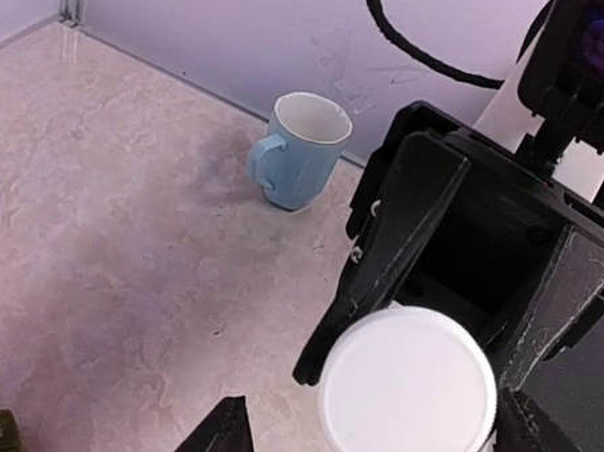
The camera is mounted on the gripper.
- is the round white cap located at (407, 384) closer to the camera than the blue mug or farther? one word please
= closer
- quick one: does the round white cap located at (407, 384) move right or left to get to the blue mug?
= left
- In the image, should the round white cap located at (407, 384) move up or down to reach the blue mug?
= up
